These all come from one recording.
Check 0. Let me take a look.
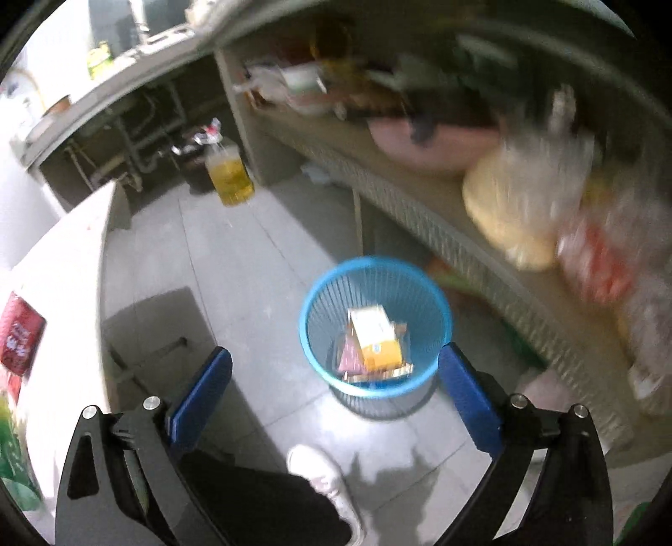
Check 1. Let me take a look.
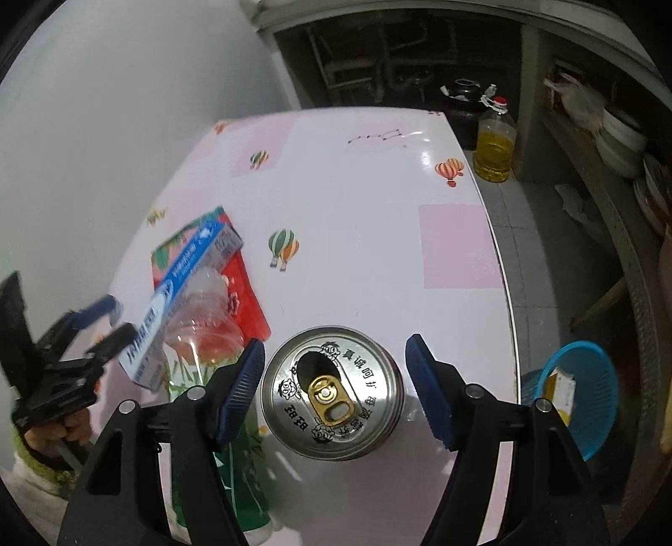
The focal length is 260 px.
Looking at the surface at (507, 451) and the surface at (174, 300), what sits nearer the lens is the surface at (507, 451).
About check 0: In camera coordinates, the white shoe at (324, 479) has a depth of 38.4 centimeters.
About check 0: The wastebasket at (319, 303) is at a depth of 47.4 centimeters.
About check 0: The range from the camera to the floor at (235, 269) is 81.2 centimeters.
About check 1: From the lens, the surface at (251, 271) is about 26.6 centimeters away.
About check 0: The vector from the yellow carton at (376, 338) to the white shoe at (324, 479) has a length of 30.5 centimeters.
